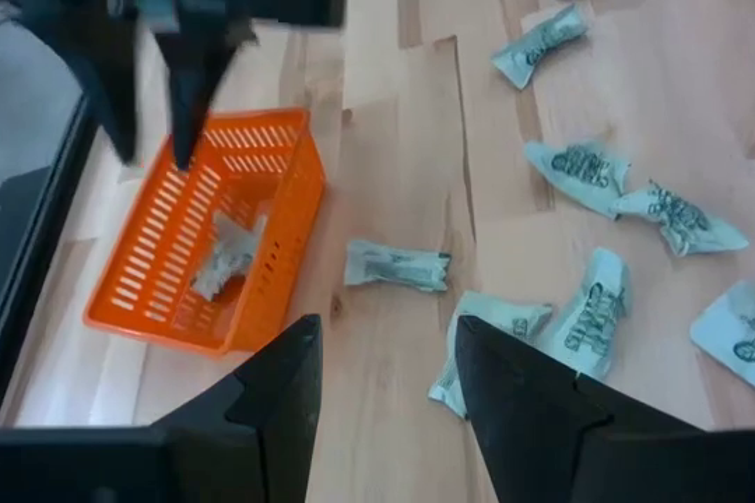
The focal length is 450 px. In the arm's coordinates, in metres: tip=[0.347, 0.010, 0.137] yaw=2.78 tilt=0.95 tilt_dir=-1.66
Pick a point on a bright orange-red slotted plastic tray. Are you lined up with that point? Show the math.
Bright orange-red slotted plastic tray: at (253, 176)
Going straight down, the gripper lands at: (469, 431)
Error right in the image ≈ -0.129 m
Error up in the image ≈ 0.183 m
Image right, in the arm's axes = (cos(yaw), sin(yaw)) = (cos(2.78), sin(2.78)) = (-0.935, 0.354)
Image up, in the arm's axes = (-sin(yaw), cos(yaw)) = (-0.354, -0.935)
Move = error right × image right + error up × image up = -0.129 × (-0.935, 0.354) + 0.183 × (-0.354, -0.935) = (0.056, -0.217) m
Goal = tip + move = (0.347, 0.010) + (0.056, -0.217) = (0.403, -0.207) m
Length of the move = √(0.056² + (-0.217)²) = 0.224 m
Lined up (within 0.02 m)? 0.224 ≥ 0.02, so no
